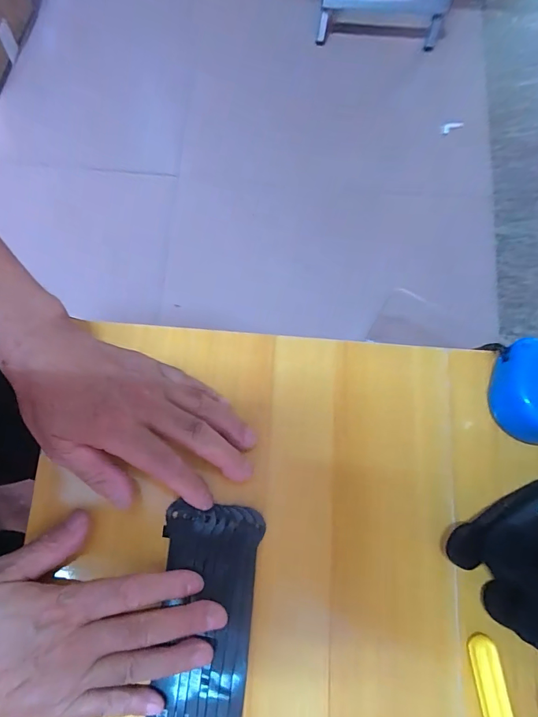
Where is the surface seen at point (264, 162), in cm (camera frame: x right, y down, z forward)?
(-3.2, -52.3, 139.2)

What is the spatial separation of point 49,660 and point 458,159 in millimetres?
1296

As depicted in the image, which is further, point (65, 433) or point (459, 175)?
point (459, 175)

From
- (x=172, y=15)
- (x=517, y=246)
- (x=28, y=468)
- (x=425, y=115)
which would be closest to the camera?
(x=28, y=468)

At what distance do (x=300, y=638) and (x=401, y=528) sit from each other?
10.3 cm

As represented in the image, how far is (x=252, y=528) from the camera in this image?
0.894ft

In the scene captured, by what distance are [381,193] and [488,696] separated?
3.748 feet

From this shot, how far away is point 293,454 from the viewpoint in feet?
1.010

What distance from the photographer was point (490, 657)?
0.826ft

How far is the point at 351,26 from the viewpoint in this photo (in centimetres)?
132.2

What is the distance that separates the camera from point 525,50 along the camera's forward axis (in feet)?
4.394

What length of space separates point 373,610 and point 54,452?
9.37 inches

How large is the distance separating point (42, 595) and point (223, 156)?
1.474m

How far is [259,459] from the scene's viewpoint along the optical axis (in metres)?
0.305

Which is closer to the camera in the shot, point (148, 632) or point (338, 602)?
point (148, 632)

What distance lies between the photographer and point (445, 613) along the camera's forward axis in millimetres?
268

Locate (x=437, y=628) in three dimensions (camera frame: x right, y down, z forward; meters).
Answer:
(0.110, 0.180, 0.263)

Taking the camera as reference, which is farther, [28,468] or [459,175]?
[459,175]

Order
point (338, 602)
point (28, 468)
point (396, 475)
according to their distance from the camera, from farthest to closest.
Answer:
point (28, 468) > point (396, 475) > point (338, 602)

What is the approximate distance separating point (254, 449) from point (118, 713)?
194 mm

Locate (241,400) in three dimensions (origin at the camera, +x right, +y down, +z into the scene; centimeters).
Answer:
(-2.2, 3.6, 31.8)

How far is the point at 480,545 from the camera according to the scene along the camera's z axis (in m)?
0.263

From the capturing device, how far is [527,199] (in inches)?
44.61
